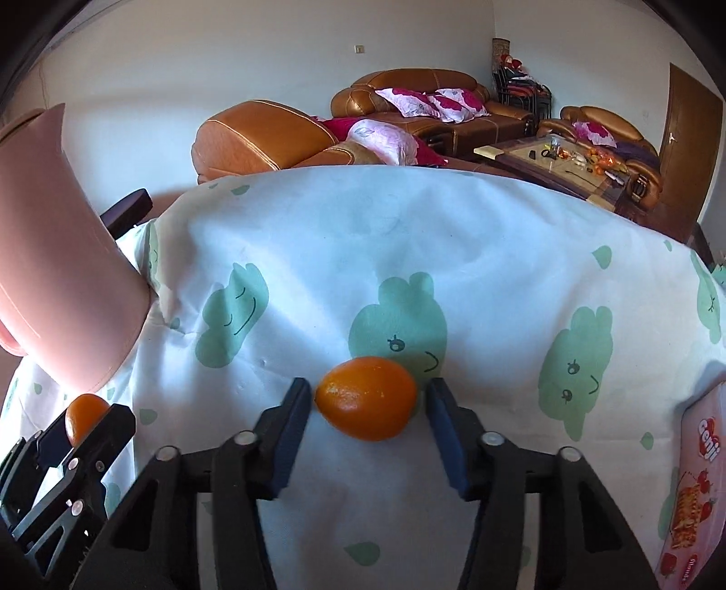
is point column 148, row 250 further away than 40 centimetres from cam
Answer yes or no. no
Point column 212, row 123 is how far from the camera? 80.9 centimetres
I wonder if point column 217, row 384 is further away from the camera than point column 170, row 147. Answer yes or no. no
From where this photo was taken, how far away is point column 581, row 282? 9.7 centimetres
Can you measure point column 297, row 240 to point column 148, row 250? 15.7 centimetres
At what distance from the camera does point column 297, row 240 appear? 13.0 centimetres
